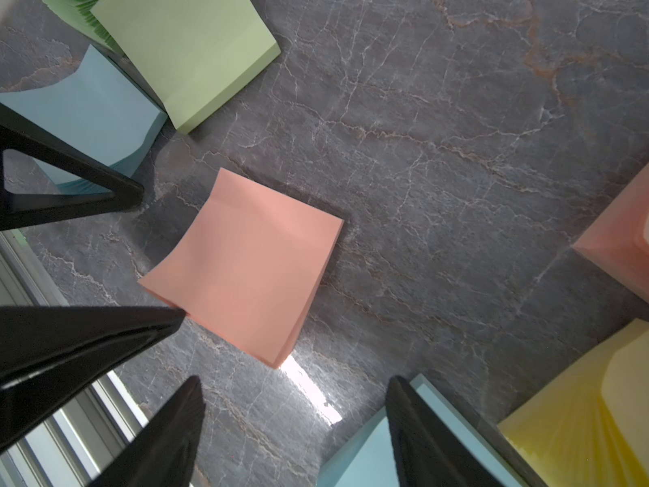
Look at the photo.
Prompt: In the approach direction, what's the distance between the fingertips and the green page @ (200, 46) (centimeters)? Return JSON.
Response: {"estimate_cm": 13.1}

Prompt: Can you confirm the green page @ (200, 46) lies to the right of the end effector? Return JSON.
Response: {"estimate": false}

